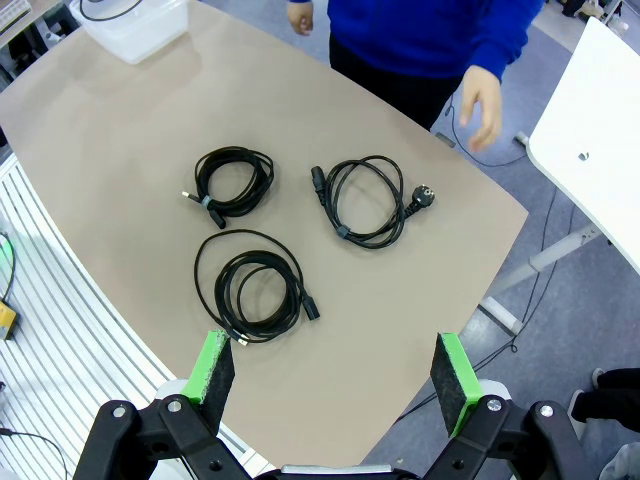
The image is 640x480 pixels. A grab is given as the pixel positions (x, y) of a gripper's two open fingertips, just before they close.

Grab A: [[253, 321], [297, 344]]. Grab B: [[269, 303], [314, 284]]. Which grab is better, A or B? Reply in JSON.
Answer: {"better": "B", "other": "slips"}

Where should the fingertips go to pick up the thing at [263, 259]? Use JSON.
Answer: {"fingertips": [[212, 316], [250, 299]]}

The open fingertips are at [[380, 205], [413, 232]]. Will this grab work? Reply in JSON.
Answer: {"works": true}

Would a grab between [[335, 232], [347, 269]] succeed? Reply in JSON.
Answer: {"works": false, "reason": "finger_hits_object"}

